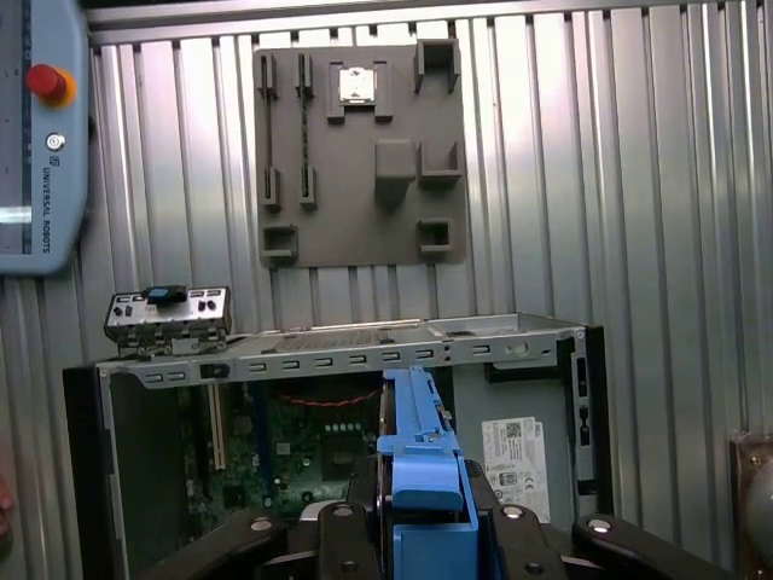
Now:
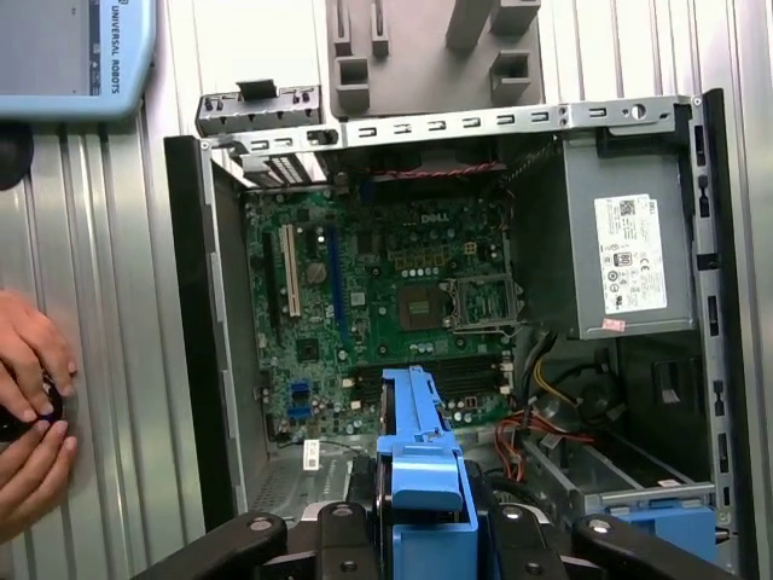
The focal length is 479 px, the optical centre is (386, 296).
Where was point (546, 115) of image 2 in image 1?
[431, 352]
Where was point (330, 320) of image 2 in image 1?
[256, 469]
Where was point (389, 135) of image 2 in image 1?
[277, 371]
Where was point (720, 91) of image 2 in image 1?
[601, 330]
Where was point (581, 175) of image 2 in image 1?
[469, 400]
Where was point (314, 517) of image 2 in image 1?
on the gripper
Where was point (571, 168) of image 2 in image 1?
[459, 394]
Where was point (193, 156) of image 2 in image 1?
[91, 386]
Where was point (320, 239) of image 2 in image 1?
[246, 395]
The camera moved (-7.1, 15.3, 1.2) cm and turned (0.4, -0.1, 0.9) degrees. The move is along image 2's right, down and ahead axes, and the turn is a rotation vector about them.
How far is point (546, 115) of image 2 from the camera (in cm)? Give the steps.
Same point in image 1: (431, 352)
Lens distortion: small
Without the rotation = (431, 352) rotated by (-0.4, 0.1, -0.9) degrees = (433, 355)
Shift in y = 355 - 115 = 240 px
Pixels from centre = 355 - 296 = 59 px
Depth = (focal length * move down - pixels from centre * move ahead) / shift = (479 * 15.3 - 59 * 1.2) / 240 = (7328.7 - 70.8) / 240 = 7257.9 / 240 = 30.2 cm
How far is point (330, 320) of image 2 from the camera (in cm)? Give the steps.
Same point in image 1: (256, 469)
Lens distortion: small
Without the rotation = (256, 469) rotated by (-0.4, 0.1, -0.9) degrees = (259, 475)
Shift in y = 475 - 320 = 155 px
Pixels from centre = 475 - 296 = 179 px
Depth = (focal length * move down - pixels from centre * move ahead) / shift = (479 * 15.3 - 179 * 1.2) / 155 = (7328.7 - 214.8) / 155 = 7113.9 / 155 = 45.9 cm
